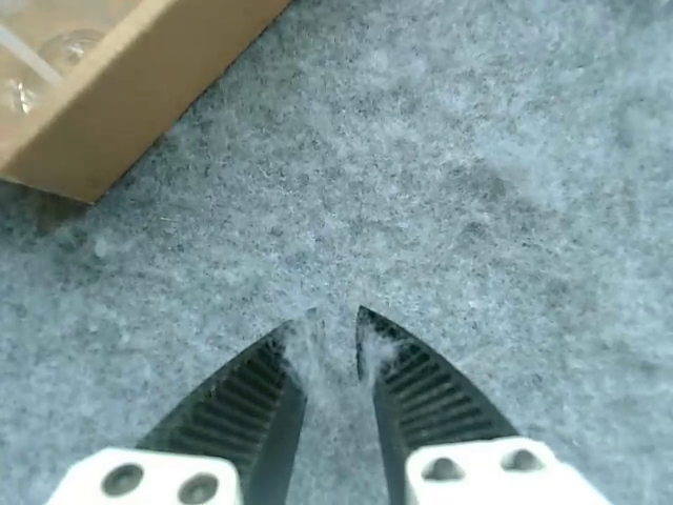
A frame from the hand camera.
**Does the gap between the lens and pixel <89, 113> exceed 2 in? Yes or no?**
yes

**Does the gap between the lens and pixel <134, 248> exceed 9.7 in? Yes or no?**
no

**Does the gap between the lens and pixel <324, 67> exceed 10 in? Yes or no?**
no

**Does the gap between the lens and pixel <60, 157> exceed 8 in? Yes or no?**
no

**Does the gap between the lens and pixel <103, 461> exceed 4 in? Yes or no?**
no

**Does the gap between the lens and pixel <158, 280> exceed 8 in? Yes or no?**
no

